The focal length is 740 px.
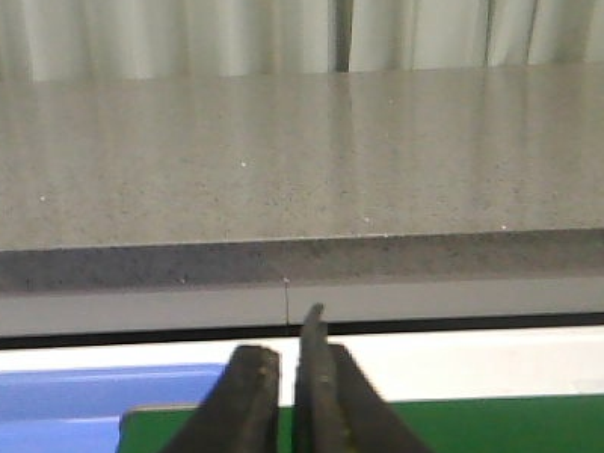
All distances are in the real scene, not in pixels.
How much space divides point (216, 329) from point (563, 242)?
297mm

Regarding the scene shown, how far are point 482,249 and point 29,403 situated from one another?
14.37 inches

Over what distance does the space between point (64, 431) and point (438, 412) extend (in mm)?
267

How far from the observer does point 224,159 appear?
78.9 centimetres

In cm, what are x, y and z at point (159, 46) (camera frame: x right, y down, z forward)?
(-22.4, -28.3, 115.7)

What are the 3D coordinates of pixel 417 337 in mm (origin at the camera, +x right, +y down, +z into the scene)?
(98, 94, 630)

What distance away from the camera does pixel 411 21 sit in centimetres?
117.0

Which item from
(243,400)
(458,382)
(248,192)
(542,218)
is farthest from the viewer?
(248,192)

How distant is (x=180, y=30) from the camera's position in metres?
1.168

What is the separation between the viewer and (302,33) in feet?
3.800

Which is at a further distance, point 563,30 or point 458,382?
point 563,30

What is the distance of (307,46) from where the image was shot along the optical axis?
1163mm

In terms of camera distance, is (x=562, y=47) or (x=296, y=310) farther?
(x=562, y=47)

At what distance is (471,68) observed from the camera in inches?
46.29

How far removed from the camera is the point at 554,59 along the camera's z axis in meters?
1.196

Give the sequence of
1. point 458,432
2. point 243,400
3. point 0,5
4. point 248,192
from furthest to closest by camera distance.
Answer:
point 0,5, point 248,192, point 458,432, point 243,400

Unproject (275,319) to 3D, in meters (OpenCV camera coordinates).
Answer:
(-0.023, 0.080, 0.636)

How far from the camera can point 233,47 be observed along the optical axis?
114.5 centimetres

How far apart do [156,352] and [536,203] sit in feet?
1.148

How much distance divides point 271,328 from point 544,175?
299 millimetres

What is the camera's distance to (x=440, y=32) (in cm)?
116.5

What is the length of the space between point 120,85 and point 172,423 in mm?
805

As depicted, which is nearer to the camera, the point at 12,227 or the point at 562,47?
the point at 12,227
